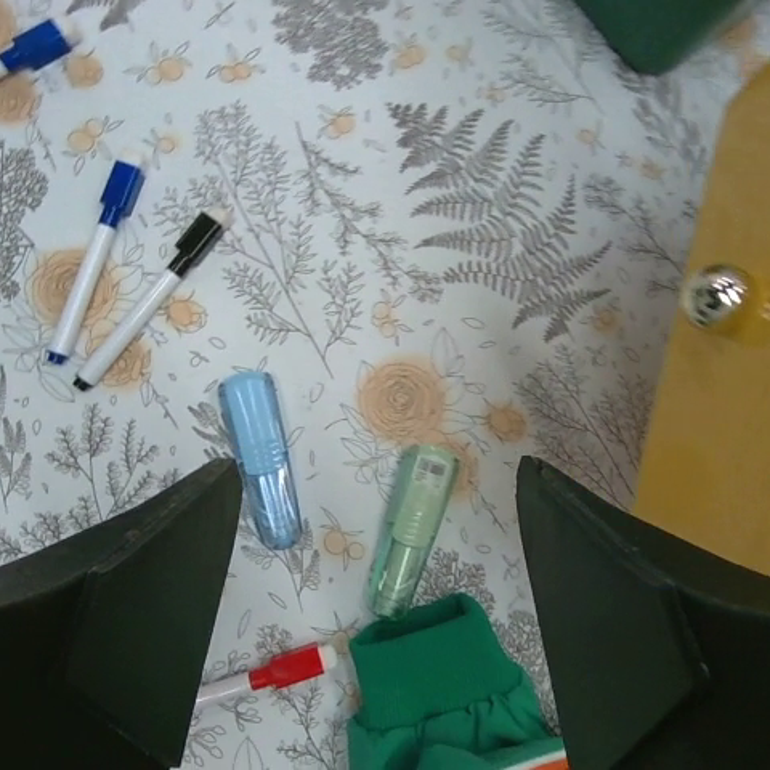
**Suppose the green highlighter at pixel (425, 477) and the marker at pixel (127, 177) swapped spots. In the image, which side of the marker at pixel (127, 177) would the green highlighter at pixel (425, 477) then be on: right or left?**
Left

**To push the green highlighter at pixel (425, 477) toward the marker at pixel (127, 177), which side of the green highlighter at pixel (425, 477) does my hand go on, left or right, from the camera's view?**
Right

